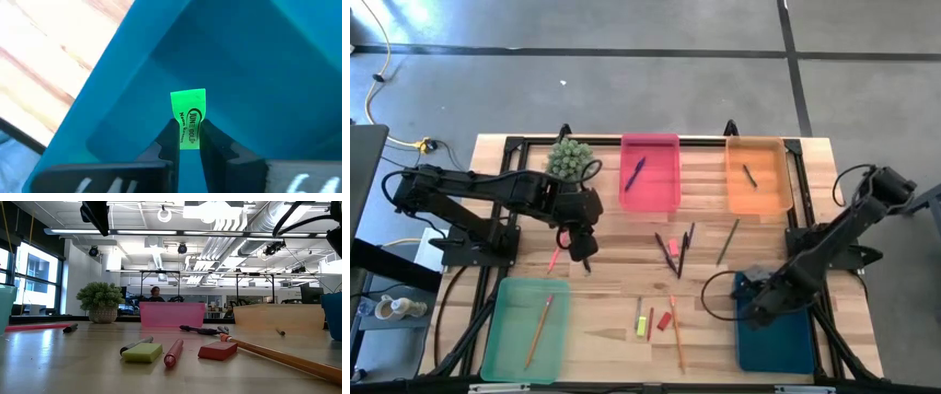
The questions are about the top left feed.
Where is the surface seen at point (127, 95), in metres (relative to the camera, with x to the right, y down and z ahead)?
(-0.045, -0.002, 0.169)

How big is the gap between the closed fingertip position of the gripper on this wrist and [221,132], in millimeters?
26

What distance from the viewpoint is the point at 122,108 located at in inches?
6.93

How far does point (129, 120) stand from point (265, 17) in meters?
0.149

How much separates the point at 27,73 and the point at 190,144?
0.185 meters

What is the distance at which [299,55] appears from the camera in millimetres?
130

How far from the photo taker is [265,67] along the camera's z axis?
0.138 meters

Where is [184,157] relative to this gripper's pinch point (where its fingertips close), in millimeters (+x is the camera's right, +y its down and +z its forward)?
(0, 46, 77)

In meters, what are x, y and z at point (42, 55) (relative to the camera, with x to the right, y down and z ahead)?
(-0.126, -0.040, 0.166)

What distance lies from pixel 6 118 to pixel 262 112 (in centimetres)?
28.9

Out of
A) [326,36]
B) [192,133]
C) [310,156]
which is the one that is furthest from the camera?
[310,156]

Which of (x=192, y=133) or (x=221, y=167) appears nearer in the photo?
(x=221, y=167)

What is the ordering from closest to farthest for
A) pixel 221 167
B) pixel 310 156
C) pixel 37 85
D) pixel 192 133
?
pixel 221 167 < pixel 192 133 < pixel 310 156 < pixel 37 85

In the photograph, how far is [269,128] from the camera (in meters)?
0.158

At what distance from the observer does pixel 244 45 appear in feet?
0.438

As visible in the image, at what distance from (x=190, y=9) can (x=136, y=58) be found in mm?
56

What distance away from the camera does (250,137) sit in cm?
16.6

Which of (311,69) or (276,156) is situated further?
(276,156)

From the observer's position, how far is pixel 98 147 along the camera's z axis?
0.666 ft

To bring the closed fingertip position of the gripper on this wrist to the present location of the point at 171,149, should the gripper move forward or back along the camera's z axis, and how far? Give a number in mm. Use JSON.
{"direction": "back", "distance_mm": 41}

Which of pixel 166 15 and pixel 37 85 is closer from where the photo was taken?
pixel 166 15

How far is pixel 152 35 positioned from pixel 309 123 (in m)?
0.152

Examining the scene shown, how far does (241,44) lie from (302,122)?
0.087 meters

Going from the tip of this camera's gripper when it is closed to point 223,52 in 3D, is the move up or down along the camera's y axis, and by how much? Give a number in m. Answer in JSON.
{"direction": "up", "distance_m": 0.054}

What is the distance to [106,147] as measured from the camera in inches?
7.91

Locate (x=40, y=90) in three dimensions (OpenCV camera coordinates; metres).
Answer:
(-0.142, -0.007, 0.184)

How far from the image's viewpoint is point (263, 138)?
164 mm
